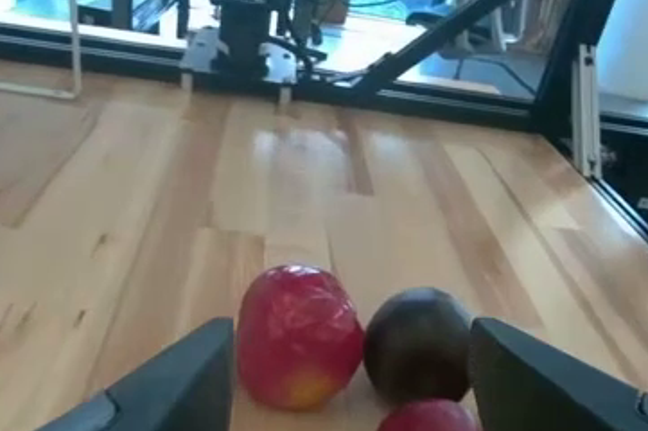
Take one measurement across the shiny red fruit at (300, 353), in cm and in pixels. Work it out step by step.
Physical span ≈ 6.5 cm
Edge pixels: (300, 266), (300, 410)
Span in the image = 410 - 266 = 144 px
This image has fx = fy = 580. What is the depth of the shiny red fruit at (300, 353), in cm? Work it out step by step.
Distance = focal length * physical span / span in the image = 580 * 6.5 / 144 = 26.2 cm
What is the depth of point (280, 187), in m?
0.46
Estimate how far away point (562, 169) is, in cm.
59.7
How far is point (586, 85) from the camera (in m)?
0.62
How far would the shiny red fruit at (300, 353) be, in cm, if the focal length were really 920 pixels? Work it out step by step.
Distance = focal length * physical span / span in the image = 920 * 6.5 / 144 = 41.5 cm
